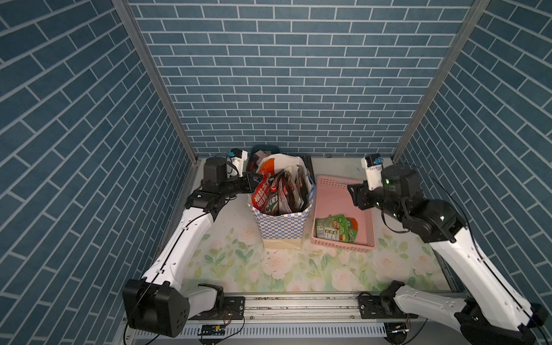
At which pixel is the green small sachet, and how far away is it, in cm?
(341, 227), 90.7 cm
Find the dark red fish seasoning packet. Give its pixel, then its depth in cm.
(303, 187), 79.8 cm
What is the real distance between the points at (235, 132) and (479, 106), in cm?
103.0
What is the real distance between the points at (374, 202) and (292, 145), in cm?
74.5
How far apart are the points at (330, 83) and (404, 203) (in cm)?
68.7
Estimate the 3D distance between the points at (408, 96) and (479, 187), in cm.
50.1
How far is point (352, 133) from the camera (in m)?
1.153
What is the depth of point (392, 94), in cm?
98.4
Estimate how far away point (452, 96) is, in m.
0.849
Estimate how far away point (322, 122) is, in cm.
109.5
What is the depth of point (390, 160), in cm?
125.3
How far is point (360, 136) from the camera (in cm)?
117.2
